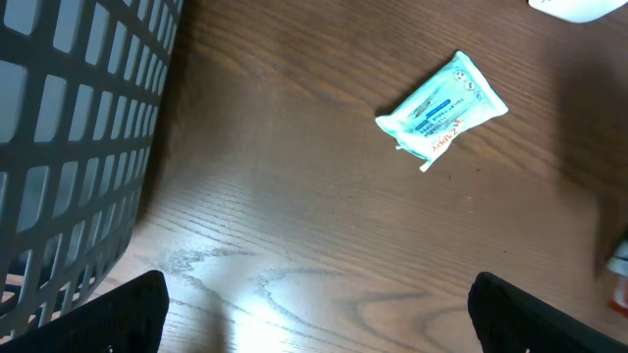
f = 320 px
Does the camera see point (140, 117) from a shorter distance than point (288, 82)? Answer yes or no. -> Yes
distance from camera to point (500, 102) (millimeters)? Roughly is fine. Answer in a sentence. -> I'd estimate 354 mm.
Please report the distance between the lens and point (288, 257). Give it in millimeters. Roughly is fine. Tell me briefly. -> Maybe 361 mm.
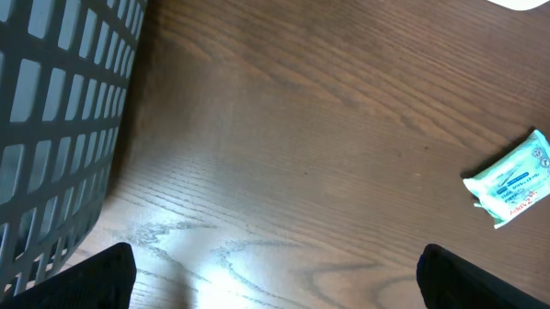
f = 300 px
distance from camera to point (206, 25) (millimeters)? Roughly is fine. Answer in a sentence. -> I'd estimate 326 mm.
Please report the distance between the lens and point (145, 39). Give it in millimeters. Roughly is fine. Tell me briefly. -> Maybe 317 mm.
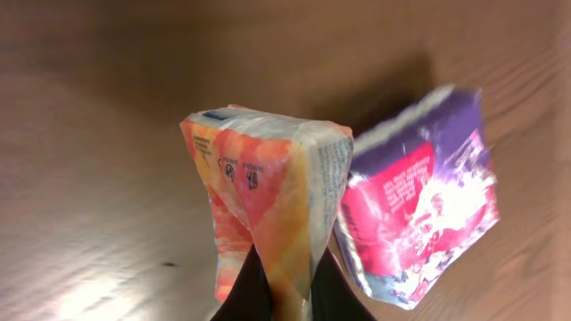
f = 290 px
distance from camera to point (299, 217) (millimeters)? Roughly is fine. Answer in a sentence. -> I'd estimate 70 mm.
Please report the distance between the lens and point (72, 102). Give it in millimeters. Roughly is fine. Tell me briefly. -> Maybe 142 mm.
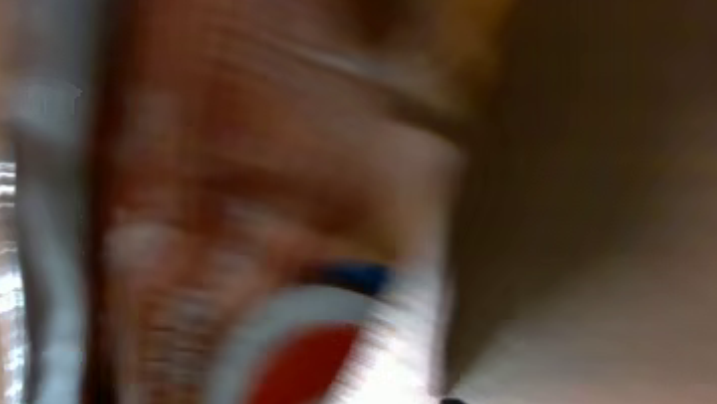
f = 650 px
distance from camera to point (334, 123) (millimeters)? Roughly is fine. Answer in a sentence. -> I'd estimate 90 mm.
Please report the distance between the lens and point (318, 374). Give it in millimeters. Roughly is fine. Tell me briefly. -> Maybe 103 mm.
